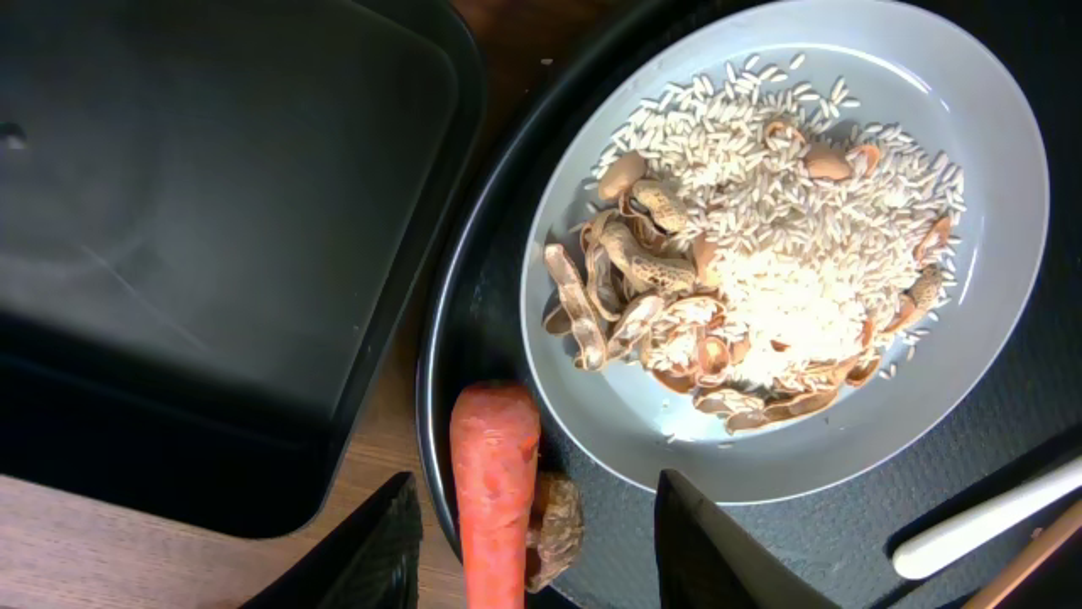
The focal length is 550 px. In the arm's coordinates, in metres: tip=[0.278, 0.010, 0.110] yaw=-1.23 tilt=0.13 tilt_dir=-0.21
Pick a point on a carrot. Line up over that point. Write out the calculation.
Carrot: at (494, 415)
Where the gripper would land: (520, 306)
Offset right in the image ≈ -0.010 m
Offset up in the image ≈ -0.039 m
Image right, in the arm's axes = (cos(yaw), sin(yaw)) = (cos(-1.23), sin(-1.23)) = (0.334, -0.942)
Image up, in the arm's axes = (-sin(yaw), cos(yaw)) = (0.942, 0.334)
Move = offset right × image right + offset up × image up = -0.010 × (0.334, -0.942) + (-0.039) × (0.942, 0.334) = (-0.040, -0.004) m
New position = tip + move = (0.278, 0.010) + (-0.040, -0.004) = (0.238, 0.006) m
Length of the move = √((-0.040)² + (-0.004)²) = 0.040 m
Lined up already (within 0.02 m)? 0.040 ≥ 0.02, so no
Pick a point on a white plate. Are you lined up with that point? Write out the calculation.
White plate: at (930, 82)
Where the gripper would land: (520, 306)
Offset right in the image ≈ 0.137 m
Offset up in the image ≈ 0.073 m
Image right, in the arm's axes = (cos(yaw), sin(yaw)) = (cos(-1.23), sin(-1.23)) = (0.334, -0.942)
Image up, in the arm's axes = (-sin(yaw), cos(yaw)) = (0.942, 0.334)
Move = offset right × image right + offset up × image up = 0.137 × (0.334, -0.942) + 0.073 × (0.942, 0.334) = (0.115, -0.105) m
New position = tip + move = (0.278, 0.010) + (0.115, -0.105) = (0.393, -0.095) m
Length of the move = √(0.115² + (-0.105)²) = 0.156 m
Lined up (within 0.02 m)? 0.156 ≥ 0.02, so no
